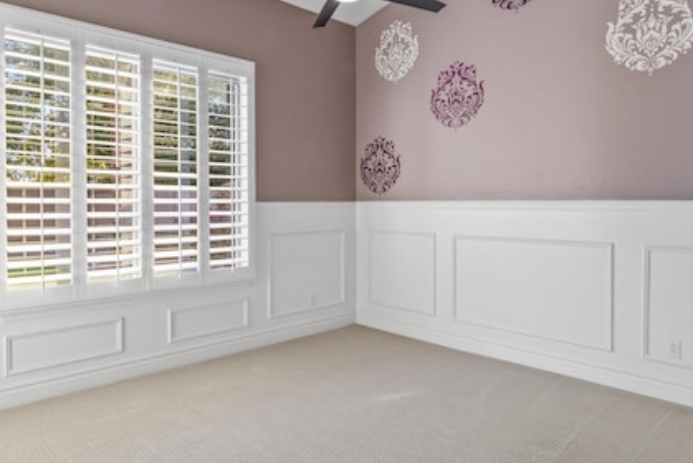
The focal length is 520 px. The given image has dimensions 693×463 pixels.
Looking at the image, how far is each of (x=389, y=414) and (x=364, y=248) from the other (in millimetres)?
2146

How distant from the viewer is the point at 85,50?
10.1 ft

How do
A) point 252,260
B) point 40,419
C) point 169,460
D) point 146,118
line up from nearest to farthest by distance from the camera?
1. point 169,460
2. point 40,419
3. point 146,118
4. point 252,260

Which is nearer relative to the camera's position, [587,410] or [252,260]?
[587,410]

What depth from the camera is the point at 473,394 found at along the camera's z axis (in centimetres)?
315

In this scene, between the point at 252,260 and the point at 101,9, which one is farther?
the point at 252,260

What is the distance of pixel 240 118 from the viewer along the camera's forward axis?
394cm

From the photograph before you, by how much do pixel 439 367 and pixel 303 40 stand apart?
2850 mm

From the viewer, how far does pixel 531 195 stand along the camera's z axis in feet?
12.0

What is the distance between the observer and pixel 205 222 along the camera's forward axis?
373 cm

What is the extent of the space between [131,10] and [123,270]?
5.49 feet

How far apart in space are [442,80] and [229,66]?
1.66 metres

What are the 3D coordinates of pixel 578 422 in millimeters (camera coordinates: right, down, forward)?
(1204, 991, 2748)

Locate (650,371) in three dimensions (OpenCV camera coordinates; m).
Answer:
(1.81, 0.83, 3.13)

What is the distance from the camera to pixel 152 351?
355cm

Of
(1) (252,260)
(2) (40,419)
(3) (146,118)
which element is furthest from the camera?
(1) (252,260)

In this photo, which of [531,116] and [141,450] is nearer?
[141,450]

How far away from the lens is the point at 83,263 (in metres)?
3.11

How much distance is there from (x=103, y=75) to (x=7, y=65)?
19.7 inches

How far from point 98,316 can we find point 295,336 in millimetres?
1644

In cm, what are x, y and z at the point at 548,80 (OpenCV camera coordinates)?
(137, -103, 353)

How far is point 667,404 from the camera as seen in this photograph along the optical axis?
3.01 m

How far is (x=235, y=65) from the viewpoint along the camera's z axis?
3867 mm
